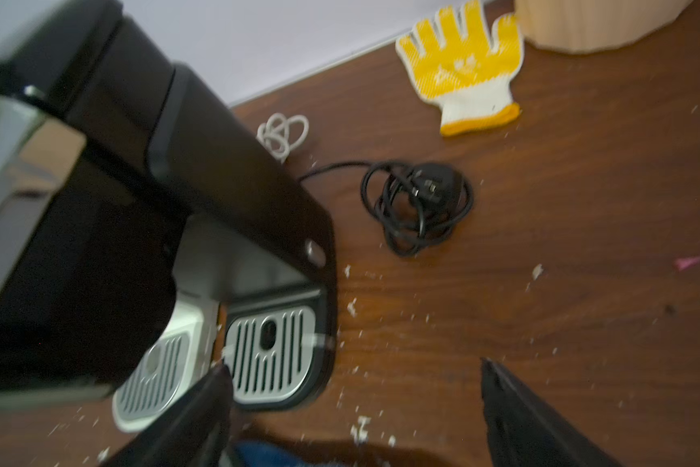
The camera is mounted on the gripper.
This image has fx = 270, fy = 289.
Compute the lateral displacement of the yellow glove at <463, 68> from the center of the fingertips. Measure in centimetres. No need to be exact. It comes to 14 centimetres right.
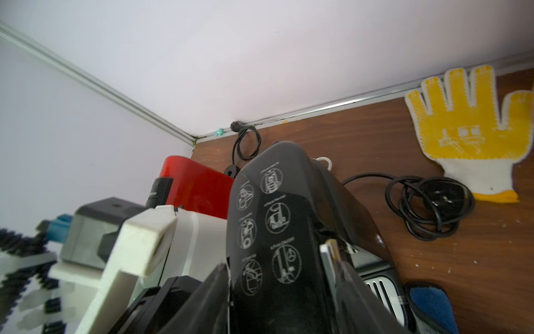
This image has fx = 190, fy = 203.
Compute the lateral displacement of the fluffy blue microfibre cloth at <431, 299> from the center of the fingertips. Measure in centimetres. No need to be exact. It comes to 20 centimetres right.
